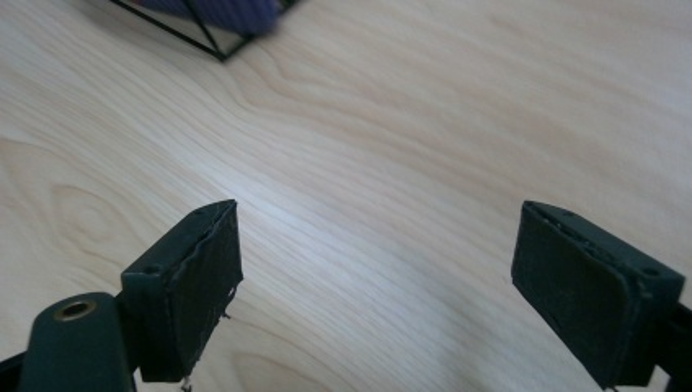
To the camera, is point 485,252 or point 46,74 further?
point 46,74

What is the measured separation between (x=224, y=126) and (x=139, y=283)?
0.439 ft

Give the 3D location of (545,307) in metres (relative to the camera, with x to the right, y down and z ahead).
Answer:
(0.048, 0.027, 0.085)

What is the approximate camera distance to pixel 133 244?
0.152 m

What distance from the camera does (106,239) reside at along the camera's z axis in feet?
0.505

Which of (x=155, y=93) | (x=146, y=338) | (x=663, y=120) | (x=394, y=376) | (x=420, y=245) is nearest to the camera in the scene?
(x=146, y=338)

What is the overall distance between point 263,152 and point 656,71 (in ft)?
0.675

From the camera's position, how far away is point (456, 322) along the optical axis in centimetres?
12.9

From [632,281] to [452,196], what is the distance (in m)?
0.094

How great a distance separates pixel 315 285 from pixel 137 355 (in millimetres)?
79

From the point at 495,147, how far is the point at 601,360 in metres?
0.113

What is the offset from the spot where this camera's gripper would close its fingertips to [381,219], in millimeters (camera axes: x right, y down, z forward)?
(6, 4, 38)

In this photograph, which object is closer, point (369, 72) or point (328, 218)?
point (328, 218)

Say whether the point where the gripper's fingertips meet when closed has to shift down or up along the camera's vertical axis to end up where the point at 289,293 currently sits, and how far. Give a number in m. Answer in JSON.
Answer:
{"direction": "down", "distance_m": 0.031}

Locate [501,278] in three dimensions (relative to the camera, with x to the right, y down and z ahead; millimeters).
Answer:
(60, 32, 136)

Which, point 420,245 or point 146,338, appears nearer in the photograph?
point 146,338

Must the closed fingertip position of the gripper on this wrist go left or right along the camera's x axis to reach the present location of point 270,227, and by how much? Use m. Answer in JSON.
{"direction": "left", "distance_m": 0.041}

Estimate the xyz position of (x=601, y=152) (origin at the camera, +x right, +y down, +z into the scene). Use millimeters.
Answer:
(117, -20, 161)

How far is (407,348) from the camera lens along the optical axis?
126 mm

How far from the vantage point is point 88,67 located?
211 millimetres

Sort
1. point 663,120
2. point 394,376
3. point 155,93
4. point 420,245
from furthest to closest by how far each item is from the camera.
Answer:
point 155,93 → point 663,120 → point 420,245 → point 394,376

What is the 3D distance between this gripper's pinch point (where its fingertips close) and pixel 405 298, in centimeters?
4.2

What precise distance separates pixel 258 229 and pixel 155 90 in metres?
0.111

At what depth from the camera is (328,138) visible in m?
0.174

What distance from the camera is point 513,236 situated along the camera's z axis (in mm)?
144

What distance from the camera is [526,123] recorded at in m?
0.172

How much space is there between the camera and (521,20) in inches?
8.21
